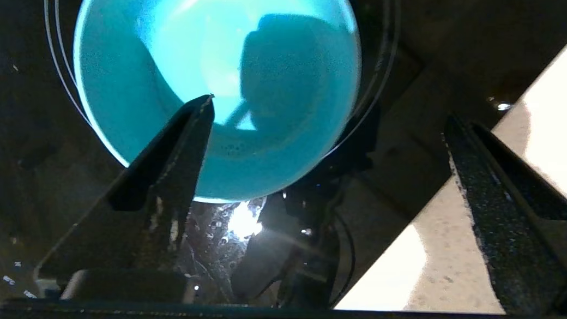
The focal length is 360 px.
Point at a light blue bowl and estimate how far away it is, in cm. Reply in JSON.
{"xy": [216, 12], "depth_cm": 18.0}
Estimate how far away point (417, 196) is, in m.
0.207
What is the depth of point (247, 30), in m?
0.182
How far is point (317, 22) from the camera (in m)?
0.173
